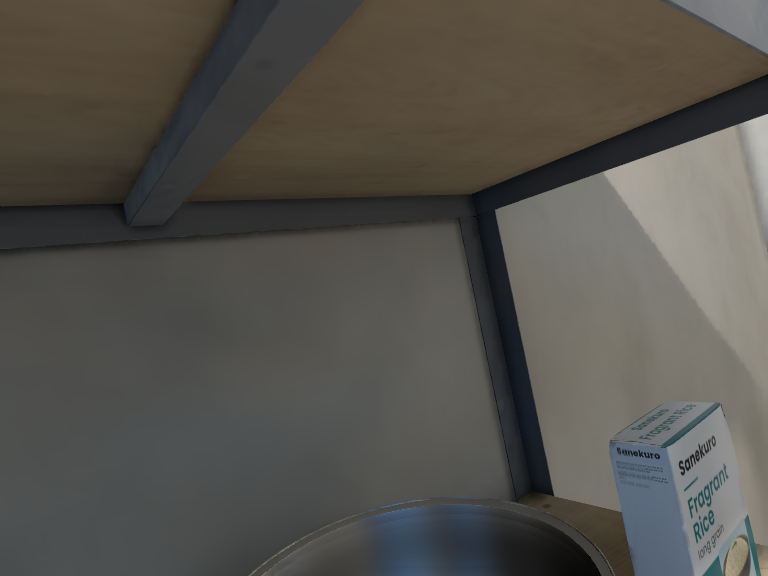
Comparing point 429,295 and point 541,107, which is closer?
point 541,107

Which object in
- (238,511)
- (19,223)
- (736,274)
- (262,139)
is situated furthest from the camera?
(736,274)

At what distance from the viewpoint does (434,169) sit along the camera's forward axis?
1.701 ft

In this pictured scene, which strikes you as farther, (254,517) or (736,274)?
(736,274)

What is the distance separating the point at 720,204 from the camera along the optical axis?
1333 millimetres

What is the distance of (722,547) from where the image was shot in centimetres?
36.2

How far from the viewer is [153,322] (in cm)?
43.0

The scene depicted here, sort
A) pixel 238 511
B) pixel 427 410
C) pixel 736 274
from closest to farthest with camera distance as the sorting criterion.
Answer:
pixel 238 511
pixel 427 410
pixel 736 274

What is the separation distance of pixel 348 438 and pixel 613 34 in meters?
0.440

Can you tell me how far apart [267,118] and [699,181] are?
1.332m

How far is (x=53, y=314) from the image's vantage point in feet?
1.270

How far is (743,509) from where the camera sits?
0.396 m

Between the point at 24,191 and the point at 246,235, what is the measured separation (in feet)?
0.621

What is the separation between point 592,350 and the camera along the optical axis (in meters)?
0.846

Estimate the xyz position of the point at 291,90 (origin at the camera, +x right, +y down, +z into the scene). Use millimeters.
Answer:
(-54, -115, 277)

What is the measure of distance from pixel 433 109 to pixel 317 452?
14.17 inches

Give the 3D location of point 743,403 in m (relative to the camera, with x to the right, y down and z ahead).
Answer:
(0.924, 0.297, 1.225)

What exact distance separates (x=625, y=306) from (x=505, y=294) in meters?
0.396

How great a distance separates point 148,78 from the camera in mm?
236

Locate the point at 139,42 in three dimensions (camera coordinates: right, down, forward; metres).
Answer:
(-0.106, -0.106, 0.207)

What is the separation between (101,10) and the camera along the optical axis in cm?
18.3

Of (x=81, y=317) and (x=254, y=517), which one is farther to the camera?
(x=254, y=517)

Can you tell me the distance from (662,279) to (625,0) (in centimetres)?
94.5
